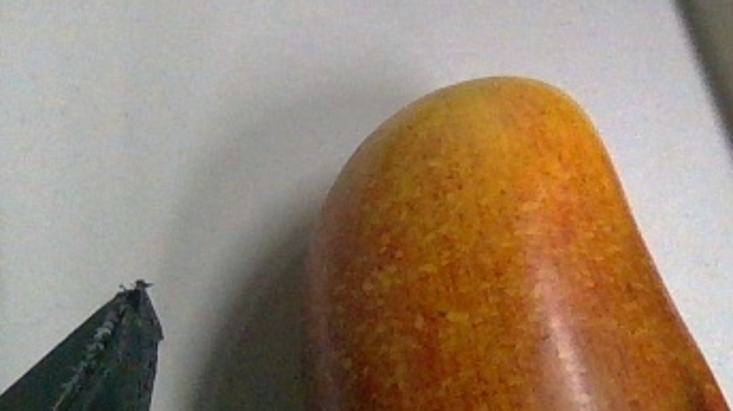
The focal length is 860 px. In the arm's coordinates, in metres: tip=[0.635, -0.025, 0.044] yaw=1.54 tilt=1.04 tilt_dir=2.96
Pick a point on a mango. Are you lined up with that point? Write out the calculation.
Mango: at (525, 348)
Spot straight below the gripper: (496, 330)
Error right in the image ≈ 0.004 m
Error up in the image ≈ -0.002 m
Image right, in the arm's axes = (cos(yaw), sin(yaw)) = (cos(1.54), sin(1.54)) = (0.031, 1.000)
Image up, in the arm's axes = (-sin(yaw), cos(yaw)) = (-1.000, 0.031)
Move = error right × image right + error up × image up = 0.004 × (0.031, 1.000) + (-0.002) × (-1.000, 0.031) = (0.002, 0.004) m
Goal = tip + move = (0.635, -0.025) + (0.002, 0.004) = (0.637, -0.021) m
Distance to move = √(0.002² + 0.004²) = 0.004 m
Lined up (within 0.02 m)? 0.004 < 0.02, so yes
